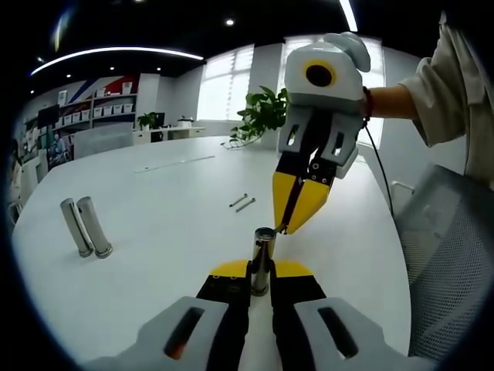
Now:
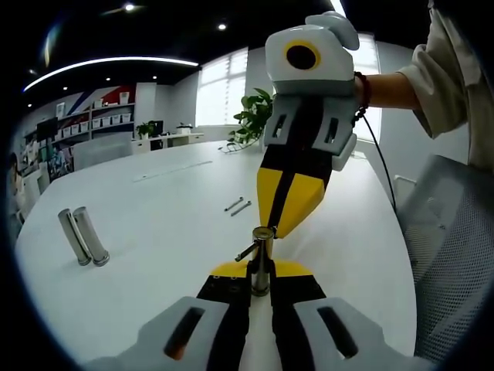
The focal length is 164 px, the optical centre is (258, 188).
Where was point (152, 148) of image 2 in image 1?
[152, 140]
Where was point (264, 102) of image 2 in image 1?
[268, 100]
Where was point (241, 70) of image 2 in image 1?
[245, 67]
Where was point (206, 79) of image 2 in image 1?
[210, 73]
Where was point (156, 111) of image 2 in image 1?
[158, 103]
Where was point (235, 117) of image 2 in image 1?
[238, 113]
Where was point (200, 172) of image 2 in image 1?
[202, 167]
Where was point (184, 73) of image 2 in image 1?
[189, 66]
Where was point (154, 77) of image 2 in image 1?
[158, 69]
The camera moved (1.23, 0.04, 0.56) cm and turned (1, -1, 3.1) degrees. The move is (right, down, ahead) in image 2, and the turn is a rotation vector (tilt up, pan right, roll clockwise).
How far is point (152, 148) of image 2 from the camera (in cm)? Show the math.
Match in image 1: (152, 140)
Lens distortion: too large to triangulate
Depth by eye ~ 298.6 cm
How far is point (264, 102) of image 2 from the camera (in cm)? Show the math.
Match in image 1: (268, 100)
Lens distortion: too large to triangulate
Depth by eye ~ 81.2 cm
